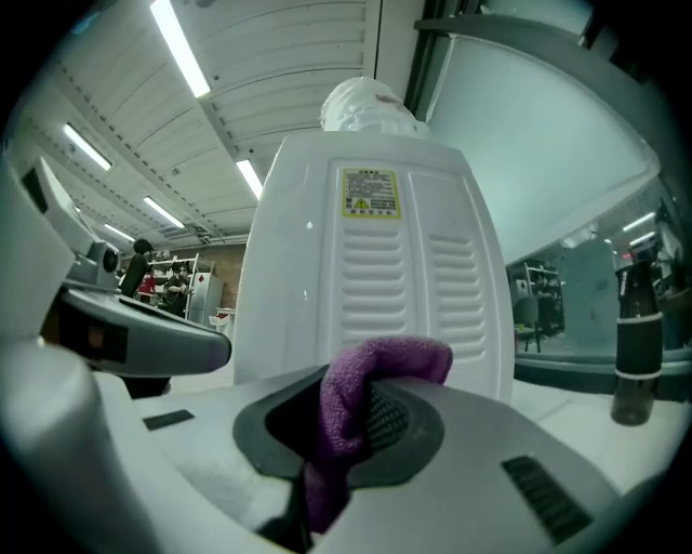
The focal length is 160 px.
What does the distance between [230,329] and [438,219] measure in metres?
3.647

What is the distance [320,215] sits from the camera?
14.4cm

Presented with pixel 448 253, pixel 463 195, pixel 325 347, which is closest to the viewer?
pixel 325 347

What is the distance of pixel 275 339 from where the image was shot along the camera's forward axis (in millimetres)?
117

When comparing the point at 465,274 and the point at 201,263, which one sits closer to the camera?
the point at 465,274

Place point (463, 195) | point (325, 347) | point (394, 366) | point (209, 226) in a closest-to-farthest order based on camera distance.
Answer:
point (394, 366) → point (325, 347) → point (463, 195) → point (209, 226)

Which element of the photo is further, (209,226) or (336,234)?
(209,226)

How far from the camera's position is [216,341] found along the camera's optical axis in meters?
0.089

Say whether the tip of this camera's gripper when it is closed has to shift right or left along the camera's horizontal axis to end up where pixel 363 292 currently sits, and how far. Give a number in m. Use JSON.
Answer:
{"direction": "right", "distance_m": 0.020}

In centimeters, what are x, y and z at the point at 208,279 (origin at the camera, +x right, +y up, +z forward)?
(-300.7, 7.1, 293.4)

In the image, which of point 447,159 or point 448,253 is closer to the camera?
point 448,253

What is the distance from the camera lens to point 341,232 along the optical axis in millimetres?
140

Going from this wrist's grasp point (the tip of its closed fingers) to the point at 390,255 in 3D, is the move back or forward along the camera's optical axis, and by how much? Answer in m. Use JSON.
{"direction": "forward", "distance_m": 0.029}

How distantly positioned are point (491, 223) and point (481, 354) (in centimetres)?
14.9

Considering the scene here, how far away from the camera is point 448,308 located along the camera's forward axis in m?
0.124

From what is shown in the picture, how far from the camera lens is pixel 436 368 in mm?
92

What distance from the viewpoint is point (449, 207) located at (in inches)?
5.97

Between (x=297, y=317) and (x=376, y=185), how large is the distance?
14.9 cm

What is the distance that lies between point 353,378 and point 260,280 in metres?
0.105

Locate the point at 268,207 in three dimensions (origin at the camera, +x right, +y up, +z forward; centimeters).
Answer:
(-7.8, 7.6, 14.6)

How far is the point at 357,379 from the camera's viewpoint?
74mm

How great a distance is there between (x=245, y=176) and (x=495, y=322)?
9.164ft

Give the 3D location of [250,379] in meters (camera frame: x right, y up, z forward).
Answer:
(-0.077, -0.077, 0.109)

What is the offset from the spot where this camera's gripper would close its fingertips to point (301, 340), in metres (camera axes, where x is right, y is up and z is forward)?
(-0.028, 0.010, 0.011)

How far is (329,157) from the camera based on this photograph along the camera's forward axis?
0.541 feet

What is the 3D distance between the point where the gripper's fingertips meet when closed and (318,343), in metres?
0.020

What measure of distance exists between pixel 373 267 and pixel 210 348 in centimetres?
13.3
